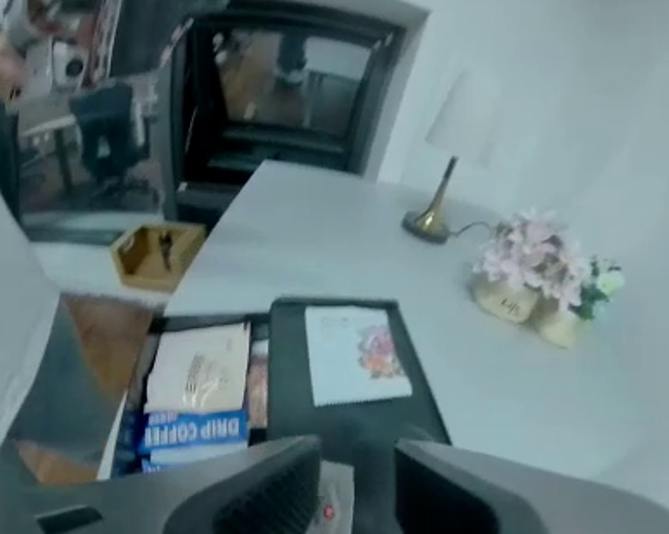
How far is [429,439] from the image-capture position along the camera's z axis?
0.530 feet

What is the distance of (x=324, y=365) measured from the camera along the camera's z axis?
0.666 ft

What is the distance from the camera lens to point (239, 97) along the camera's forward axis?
1.499 metres

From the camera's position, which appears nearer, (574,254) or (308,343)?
(308,343)

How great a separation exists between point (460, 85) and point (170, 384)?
66.5 centimetres

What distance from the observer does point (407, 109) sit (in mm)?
813

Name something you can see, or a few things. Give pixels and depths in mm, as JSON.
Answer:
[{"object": "blue drip-coffee packet", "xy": [197, 432], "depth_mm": 170}, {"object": "beige packet", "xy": [197, 374], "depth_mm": 208}, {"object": "flat black tray", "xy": [363, 429], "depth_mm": 166}]

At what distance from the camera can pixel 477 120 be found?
445 mm

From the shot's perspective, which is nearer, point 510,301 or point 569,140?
point 510,301

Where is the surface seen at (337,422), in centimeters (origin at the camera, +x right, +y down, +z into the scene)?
(0.1, 11.3, 16.8)

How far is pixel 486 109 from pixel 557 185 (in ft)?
1.882

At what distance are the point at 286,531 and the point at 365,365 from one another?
0.148 metres

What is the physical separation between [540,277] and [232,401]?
42.2 cm

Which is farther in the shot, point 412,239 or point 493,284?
point 412,239

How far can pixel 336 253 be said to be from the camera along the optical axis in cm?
48.6

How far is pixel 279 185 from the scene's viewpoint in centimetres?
72.8

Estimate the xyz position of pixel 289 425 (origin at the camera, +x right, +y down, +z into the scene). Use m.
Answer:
(-0.033, 0.110, 0.159)

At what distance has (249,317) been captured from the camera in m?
0.265
